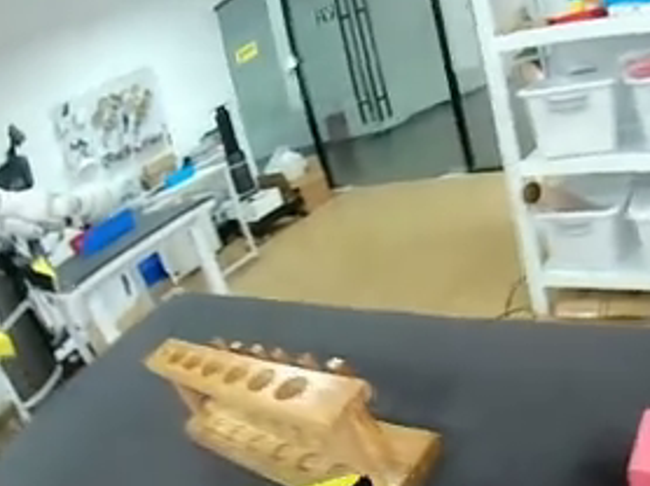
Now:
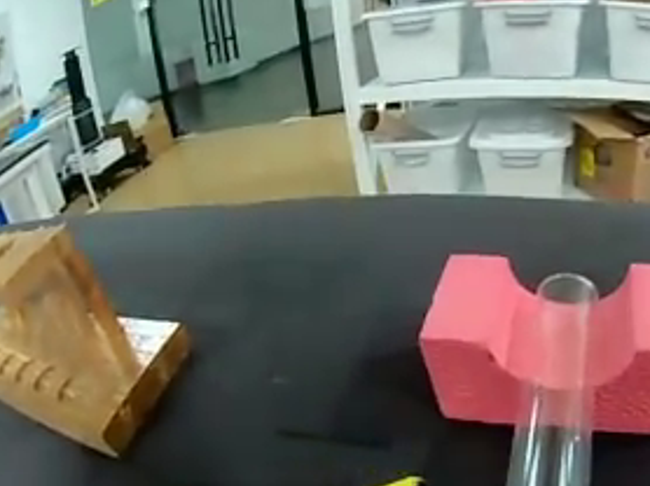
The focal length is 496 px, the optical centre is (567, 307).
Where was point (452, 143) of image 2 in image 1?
[611, 214]
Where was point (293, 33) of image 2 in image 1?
[443, 91]
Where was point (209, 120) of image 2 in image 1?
[365, 173]
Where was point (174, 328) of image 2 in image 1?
[429, 437]
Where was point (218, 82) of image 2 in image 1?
[371, 136]
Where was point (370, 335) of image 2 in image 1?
[581, 447]
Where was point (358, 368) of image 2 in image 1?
[576, 472]
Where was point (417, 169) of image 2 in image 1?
[579, 238]
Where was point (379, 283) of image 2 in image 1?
[585, 406]
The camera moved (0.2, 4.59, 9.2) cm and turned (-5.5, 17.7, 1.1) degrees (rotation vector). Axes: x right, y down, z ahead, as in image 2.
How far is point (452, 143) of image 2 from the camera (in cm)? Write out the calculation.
Same point in image 1: (611, 214)
Lens distortion: too large to triangulate
Depth by eye ≈ 141.8 cm
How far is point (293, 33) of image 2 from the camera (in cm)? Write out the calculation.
Same point in image 1: (443, 91)
Lens distortion: too large to triangulate
Depth by eye ≈ 268.8 cm
